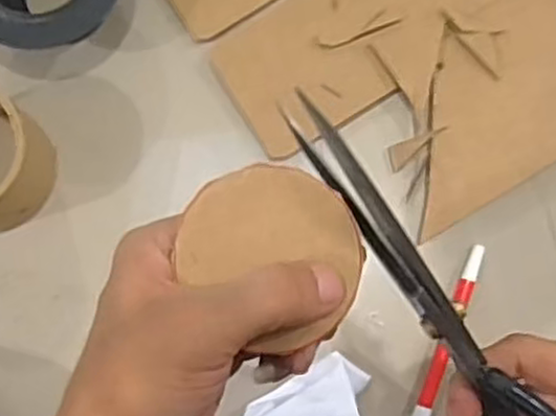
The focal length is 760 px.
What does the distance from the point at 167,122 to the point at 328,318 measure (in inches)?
10.39

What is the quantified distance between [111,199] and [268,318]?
0.887 ft

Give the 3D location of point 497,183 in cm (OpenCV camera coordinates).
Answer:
(13.8, -1.4, 49.5)

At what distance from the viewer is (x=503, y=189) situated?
19.46 inches

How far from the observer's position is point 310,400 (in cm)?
45.1

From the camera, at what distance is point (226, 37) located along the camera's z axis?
1.672 feet

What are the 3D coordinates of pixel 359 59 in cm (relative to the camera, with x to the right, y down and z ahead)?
(5.2, -9.5, 50.9)

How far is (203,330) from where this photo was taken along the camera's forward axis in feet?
0.82

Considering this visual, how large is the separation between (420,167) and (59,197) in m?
0.24

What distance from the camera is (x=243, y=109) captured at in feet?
1.64

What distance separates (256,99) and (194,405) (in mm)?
284

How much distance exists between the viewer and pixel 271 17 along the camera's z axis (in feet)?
1.68

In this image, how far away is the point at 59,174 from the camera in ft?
1.64

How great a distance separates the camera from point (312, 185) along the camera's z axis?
288mm

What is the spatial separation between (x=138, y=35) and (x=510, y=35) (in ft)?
0.79

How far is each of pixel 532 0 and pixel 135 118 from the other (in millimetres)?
265

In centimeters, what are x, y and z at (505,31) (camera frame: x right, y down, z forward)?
(14.2, -11.0, 50.6)

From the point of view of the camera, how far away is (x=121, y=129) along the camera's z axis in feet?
1.67
